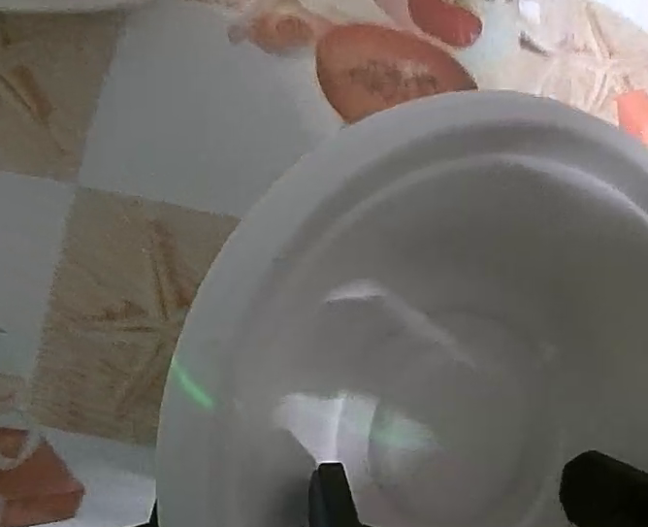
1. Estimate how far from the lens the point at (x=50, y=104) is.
14.5 centimetres
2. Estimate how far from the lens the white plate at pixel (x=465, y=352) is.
15.1 centimetres
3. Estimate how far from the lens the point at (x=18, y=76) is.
14.3 centimetres
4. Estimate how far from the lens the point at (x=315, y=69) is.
16.9 centimetres
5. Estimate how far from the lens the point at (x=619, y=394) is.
14.8 centimetres
